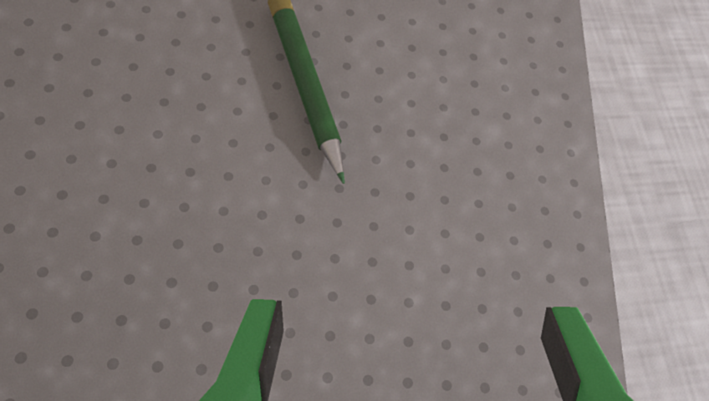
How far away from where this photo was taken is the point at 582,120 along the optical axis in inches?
17.02

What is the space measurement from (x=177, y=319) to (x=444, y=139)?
0.687 ft

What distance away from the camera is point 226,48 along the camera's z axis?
40.4 cm

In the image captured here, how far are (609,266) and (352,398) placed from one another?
0.193 metres

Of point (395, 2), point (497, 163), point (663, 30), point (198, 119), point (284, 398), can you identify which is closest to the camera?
point (284, 398)

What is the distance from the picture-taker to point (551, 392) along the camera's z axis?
35.4 cm

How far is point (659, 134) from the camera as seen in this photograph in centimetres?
44.0

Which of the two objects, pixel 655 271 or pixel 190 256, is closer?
pixel 190 256

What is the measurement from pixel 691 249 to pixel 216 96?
343 millimetres

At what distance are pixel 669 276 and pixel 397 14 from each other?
266 mm

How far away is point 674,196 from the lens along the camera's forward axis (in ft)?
1.384

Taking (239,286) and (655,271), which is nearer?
(239,286)

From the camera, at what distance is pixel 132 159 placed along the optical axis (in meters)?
0.364

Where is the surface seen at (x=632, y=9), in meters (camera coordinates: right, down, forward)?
(0.229, -0.157, 0.483)

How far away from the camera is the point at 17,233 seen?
0.336m

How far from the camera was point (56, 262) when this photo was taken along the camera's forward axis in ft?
1.095

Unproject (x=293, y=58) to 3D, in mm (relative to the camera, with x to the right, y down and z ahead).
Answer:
(-41, -96, 394)
